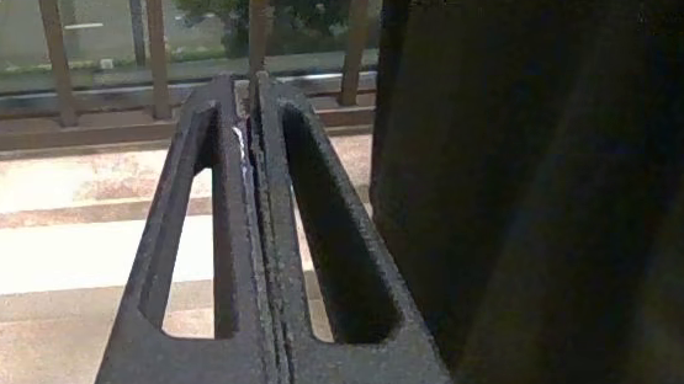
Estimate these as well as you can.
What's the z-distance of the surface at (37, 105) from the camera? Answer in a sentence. It's 40.1 inches away.
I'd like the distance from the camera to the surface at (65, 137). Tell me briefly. About 40.1 inches.
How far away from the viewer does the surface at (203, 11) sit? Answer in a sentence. The surface at (203, 11) sits about 38.9 inches away.
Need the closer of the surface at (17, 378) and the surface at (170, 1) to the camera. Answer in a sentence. The surface at (170, 1) is the nearer one.
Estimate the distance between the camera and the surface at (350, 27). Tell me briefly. About 41.3 inches from the camera.
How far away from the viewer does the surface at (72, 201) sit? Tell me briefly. 39.3 inches from the camera.
